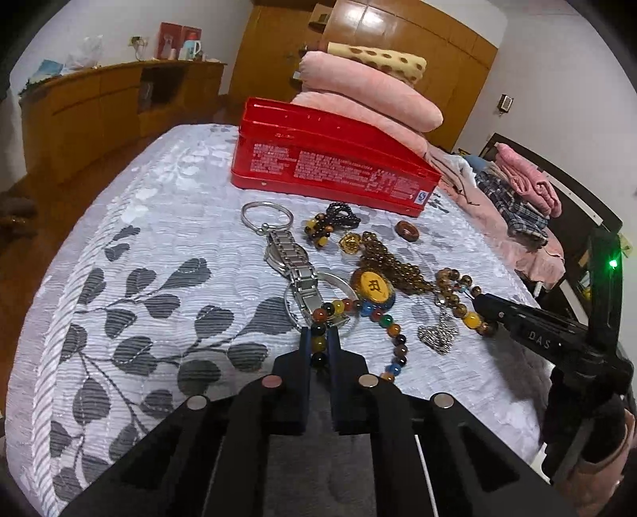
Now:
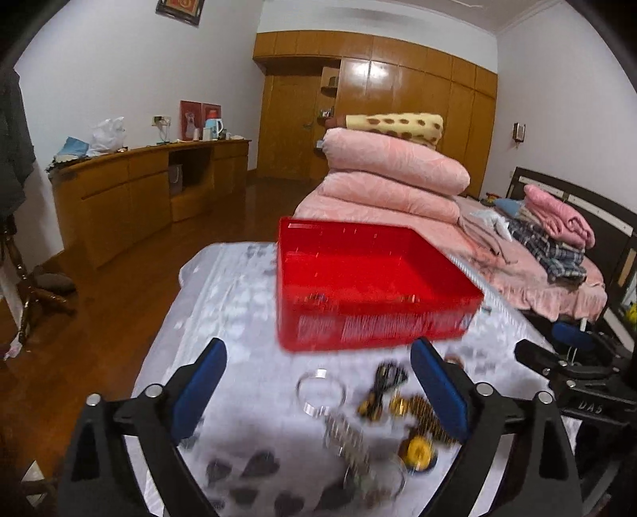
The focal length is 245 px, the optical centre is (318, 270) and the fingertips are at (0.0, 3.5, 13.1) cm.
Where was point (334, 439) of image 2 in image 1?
[277, 253]
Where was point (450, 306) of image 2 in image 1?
[405, 169]
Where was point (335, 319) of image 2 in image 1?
[289, 152]
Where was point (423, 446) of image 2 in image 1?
[378, 279]
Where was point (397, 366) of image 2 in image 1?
[349, 211]
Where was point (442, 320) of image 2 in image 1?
[397, 186]
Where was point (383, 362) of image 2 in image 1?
[335, 203]
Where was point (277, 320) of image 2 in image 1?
[231, 165]
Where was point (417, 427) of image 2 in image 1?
[371, 261]
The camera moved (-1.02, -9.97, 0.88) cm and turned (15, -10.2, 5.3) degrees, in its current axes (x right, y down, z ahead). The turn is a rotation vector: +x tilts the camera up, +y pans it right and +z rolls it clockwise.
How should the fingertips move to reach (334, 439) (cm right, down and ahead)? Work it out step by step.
Match in image 1: (277, 253)
Lens distortion: too large to triangulate
Estimated depth ≈ 16.2 cm
Right of the camera ≈ 1.3 cm
Down from the camera ≈ 13.5 cm
Offset = (right, down, depth) - fingertips = (1.3, 13.5, 16.2) - (0.0, 3.5, 13.1) = (1.3, 10.0, 3.1) cm
Between the fingers? no
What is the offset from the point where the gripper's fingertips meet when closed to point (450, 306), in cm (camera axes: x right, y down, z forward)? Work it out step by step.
Match in image 1: (405, 169)
Lens distortion: too large to triangulate
Estimated depth ≈ 24.3 cm
Right of the camera ≈ 14.7 cm
Down from the camera ≈ 4.0 cm
Offset = (right, down, depth) - fingertips = (14.7, 4.0, 24.3) - (0.0, 3.5, 13.1) = (14.7, 0.5, 11.2) cm
Between the fingers? no
